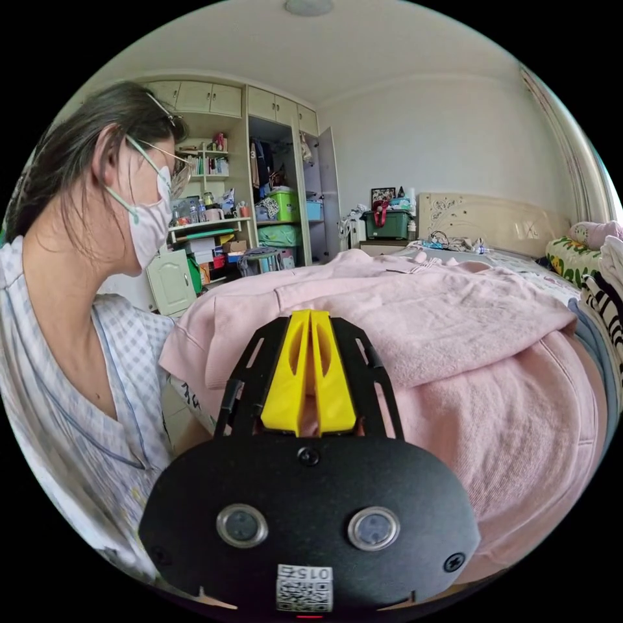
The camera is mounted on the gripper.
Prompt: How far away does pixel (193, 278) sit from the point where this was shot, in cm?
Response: about 152 cm

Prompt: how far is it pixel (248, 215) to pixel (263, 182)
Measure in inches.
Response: about 17 in

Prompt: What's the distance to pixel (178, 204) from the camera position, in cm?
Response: about 129 cm

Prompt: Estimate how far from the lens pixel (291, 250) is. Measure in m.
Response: about 2.15 m

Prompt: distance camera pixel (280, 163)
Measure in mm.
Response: about 1849 mm

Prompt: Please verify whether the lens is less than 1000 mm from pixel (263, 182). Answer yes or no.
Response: no

